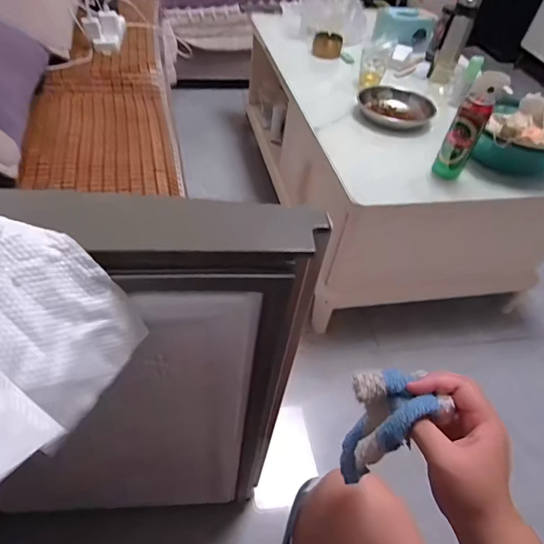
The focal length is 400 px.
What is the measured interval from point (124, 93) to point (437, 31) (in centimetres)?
97.3

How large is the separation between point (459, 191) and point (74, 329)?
37.46 inches

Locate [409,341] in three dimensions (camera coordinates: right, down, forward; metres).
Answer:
(0.401, 0.214, 1.192)

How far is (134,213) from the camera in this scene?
1.239 ft

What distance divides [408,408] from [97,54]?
1.413 m

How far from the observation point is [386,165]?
0.968m

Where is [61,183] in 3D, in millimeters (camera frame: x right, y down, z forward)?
(-441, -177, 851)

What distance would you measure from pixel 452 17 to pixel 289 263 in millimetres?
1317

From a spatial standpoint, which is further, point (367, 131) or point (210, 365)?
point (367, 131)

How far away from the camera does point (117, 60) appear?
4.258 feet

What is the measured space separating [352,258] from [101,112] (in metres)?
0.758

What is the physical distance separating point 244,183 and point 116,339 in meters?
1.370

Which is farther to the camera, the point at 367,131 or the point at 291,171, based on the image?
the point at 291,171

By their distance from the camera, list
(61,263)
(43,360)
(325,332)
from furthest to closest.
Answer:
(325,332), (61,263), (43,360)

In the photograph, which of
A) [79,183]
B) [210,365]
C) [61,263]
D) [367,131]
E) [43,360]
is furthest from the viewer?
[367,131]

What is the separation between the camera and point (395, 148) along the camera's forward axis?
94.9 cm

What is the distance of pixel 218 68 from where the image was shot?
2.153m

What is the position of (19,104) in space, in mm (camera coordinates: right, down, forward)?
(-584, -376, 960)

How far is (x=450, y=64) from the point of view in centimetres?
130.4

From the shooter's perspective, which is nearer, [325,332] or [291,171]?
[325,332]

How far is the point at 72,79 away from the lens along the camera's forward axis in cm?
119.4

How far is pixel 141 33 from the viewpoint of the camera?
1475 millimetres

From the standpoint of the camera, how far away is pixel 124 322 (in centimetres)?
30.2
